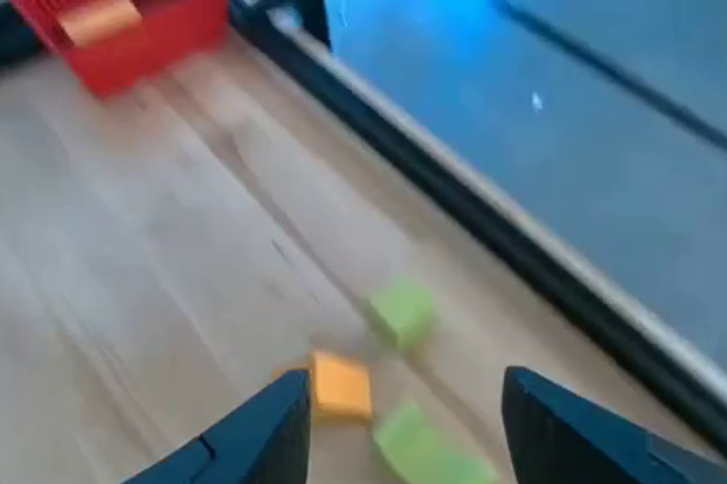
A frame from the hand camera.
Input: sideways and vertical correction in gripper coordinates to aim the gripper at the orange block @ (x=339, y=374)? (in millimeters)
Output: 24 left / 91 down
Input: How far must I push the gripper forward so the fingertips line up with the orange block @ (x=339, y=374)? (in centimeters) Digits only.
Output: 17.4
